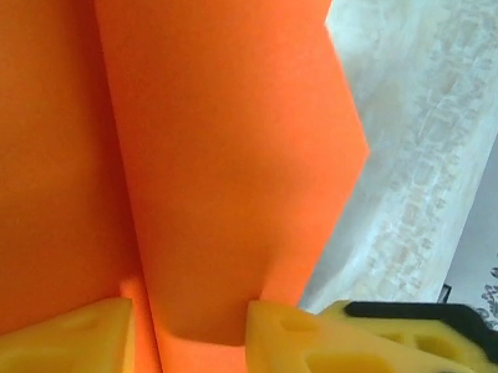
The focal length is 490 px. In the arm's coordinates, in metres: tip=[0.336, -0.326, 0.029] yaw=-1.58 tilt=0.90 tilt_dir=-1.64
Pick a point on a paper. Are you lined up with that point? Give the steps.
Paper: pixel (206, 152)
Spot straight below the gripper: (190, 322)
Offset right in the image: about 0.004 m
Offset up in the image: about 0.036 m
Image right, in the arm's axes = (cos(yaw), sin(yaw)) = (cos(-1.58), sin(-1.58)) = (-0.009, -1.000)
Image up, in the arm's axes = (-sin(yaw), cos(yaw)) = (1.000, -0.009)
Move = offset right * image right + offset up * image up = 0.004 * (-0.009, -1.000) + 0.036 * (1.000, -0.009) = (0.036, -0.004) m
Goal = tip + move = (0.336, -0.326) + (0.036, -0.004) = (0.372, -0.330) m
Distance to move = sqrt(0.036^2 + (-0.004)^2) = 0.036 m
Lined up (within 0.02 m)? 0.036 >= 0.02, so no
